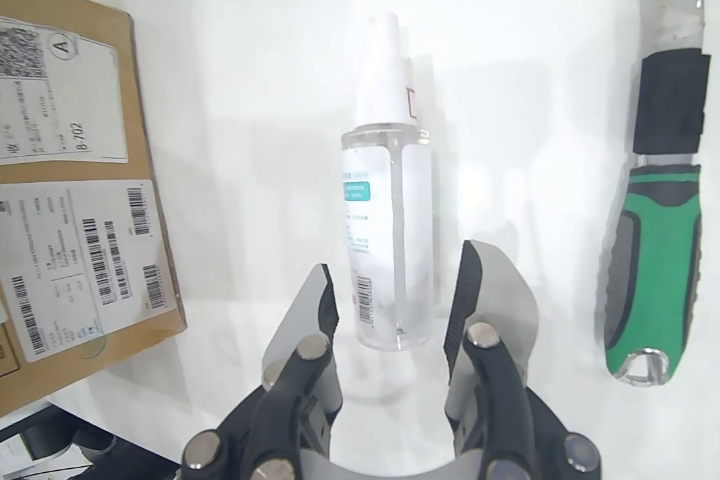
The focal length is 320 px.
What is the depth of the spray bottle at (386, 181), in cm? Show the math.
Actual size ~ 3.9 cm
Endpoints: (342, 183), (432, 180)
Size in the image = sqrt((432 - 342)**2 + (183 - 180)**2) = 90 px
Distance = focal length * actual size / size in the image = 320 * 3.9 / 90 = 13.9 cm
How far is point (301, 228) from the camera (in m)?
0.20
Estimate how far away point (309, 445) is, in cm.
7.0
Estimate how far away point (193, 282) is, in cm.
24.3
